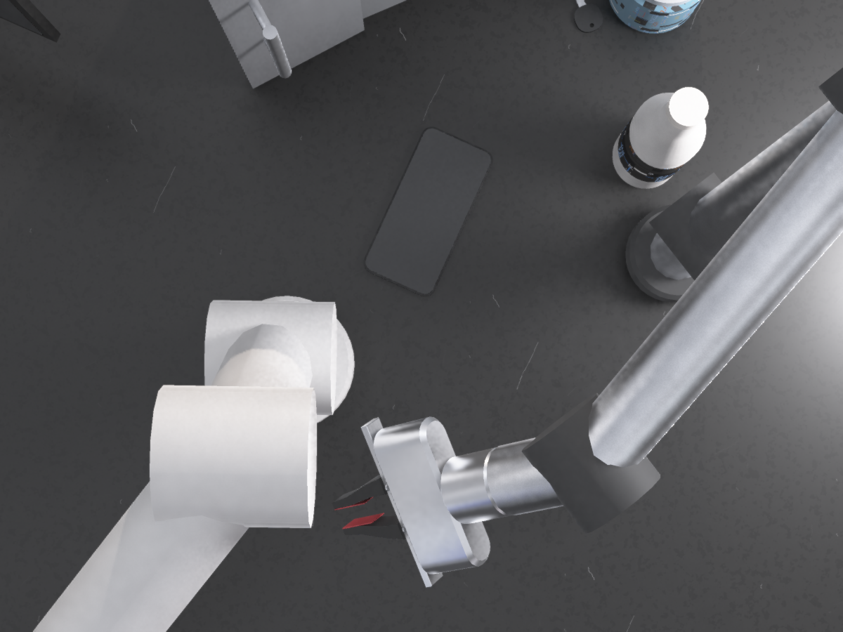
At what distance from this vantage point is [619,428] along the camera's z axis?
1039 mm

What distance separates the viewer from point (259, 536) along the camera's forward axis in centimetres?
142.3

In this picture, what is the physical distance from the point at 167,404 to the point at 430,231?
0.48 metres

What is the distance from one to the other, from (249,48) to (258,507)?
46.8 centimetres

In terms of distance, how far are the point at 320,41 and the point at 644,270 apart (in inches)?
13.79

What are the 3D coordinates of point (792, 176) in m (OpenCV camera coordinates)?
(0.221, -0.083, 0.949)

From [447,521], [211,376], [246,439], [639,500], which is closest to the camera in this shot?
[246,439]

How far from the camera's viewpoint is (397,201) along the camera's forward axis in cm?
143.4

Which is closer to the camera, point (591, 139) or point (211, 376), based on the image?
point (211, 376)

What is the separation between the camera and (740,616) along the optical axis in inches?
55.90

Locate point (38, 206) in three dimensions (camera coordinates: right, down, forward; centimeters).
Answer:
(-34.6, -9.9, 144.1)

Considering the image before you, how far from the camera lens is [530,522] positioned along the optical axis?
142.4 cm

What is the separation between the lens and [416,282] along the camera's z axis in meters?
1.43

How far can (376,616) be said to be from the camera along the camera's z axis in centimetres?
141.9

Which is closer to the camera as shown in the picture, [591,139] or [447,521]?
[447,521]

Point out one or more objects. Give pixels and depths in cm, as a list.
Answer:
- bottle (661, 137): 127.4 cm

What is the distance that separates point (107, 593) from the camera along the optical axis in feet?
3.33

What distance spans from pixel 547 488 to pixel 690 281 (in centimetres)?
38.7
